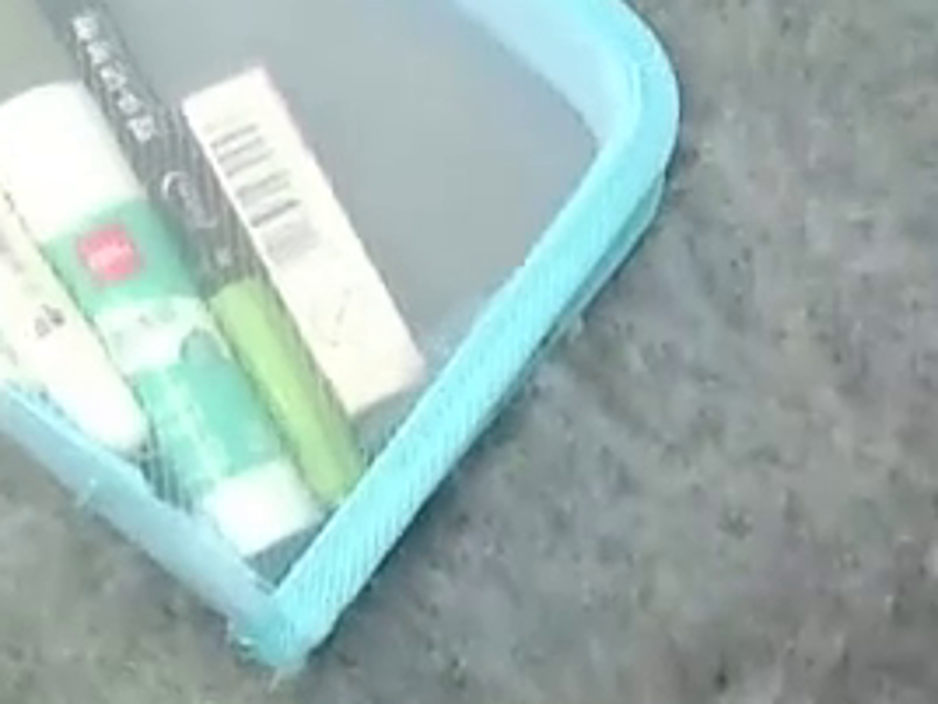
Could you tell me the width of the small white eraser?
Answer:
About 1.7 cm across.
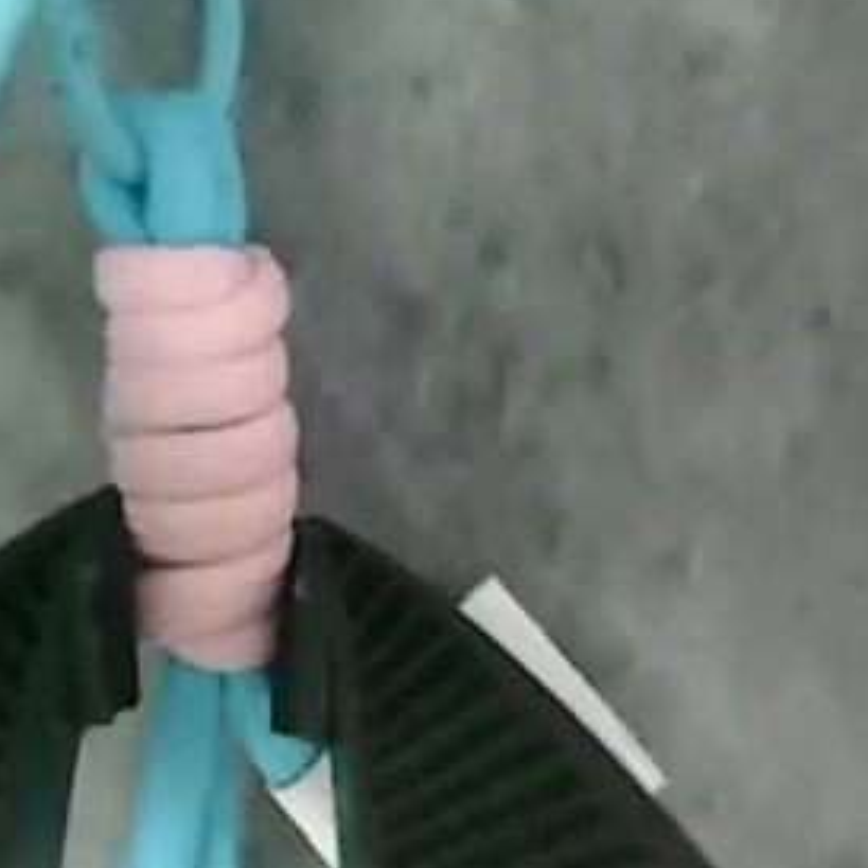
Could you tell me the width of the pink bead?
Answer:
About 1.6 cm across.
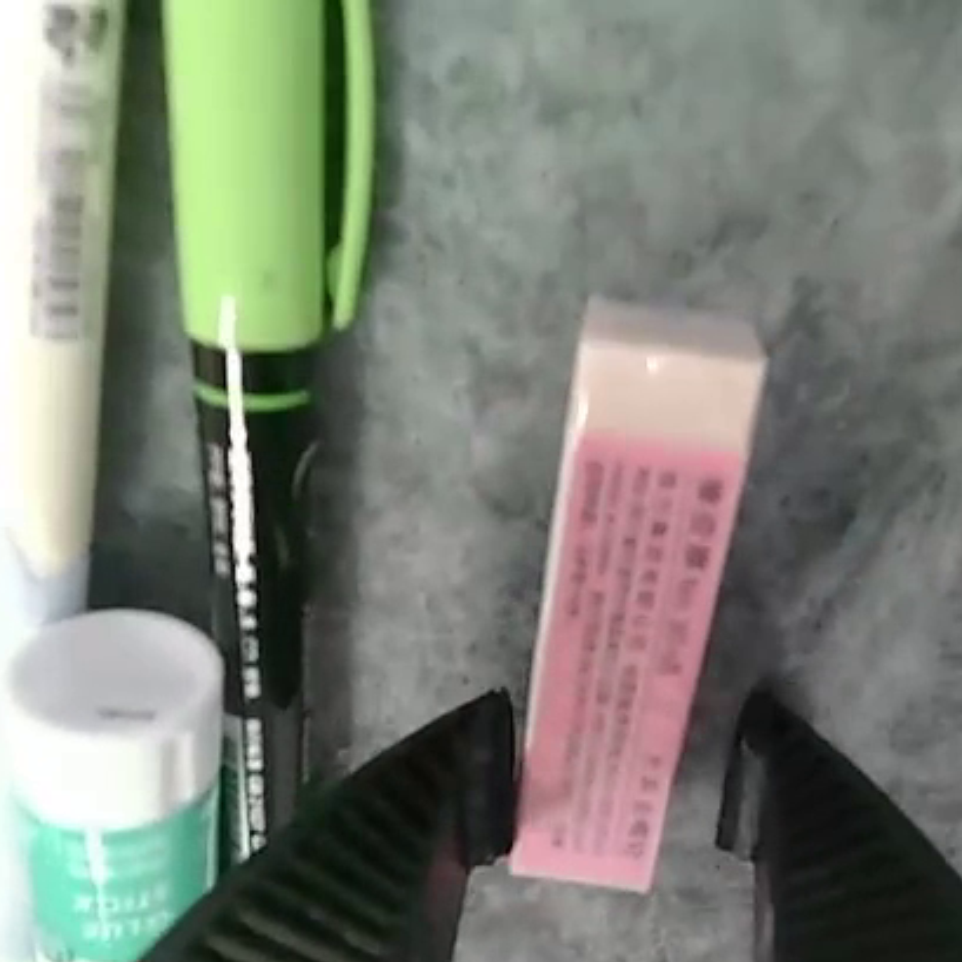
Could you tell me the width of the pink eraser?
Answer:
About 1.6 cm across.
